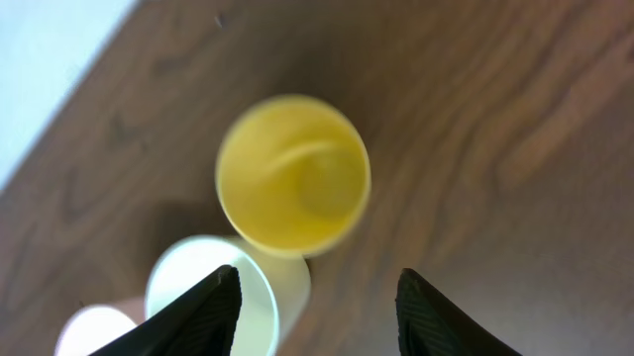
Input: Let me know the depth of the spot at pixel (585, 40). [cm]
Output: 19.1 centimeters
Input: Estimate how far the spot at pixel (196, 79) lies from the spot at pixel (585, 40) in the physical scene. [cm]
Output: 27.8 centimeters
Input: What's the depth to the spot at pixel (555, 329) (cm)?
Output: 18.4 centimeters
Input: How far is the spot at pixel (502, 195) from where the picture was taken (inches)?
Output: 7.8 inches
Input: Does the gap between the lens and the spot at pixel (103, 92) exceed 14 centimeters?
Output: yep
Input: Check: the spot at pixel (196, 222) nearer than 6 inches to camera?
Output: nope
